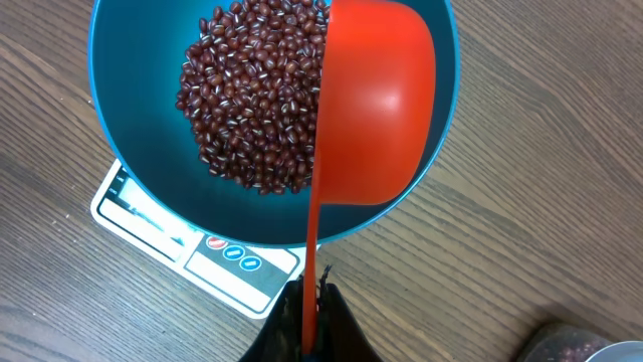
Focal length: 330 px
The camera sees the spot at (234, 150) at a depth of 194 millimeters.
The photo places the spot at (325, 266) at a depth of 258 millimeters.
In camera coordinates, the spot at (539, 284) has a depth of 271 millimeters.
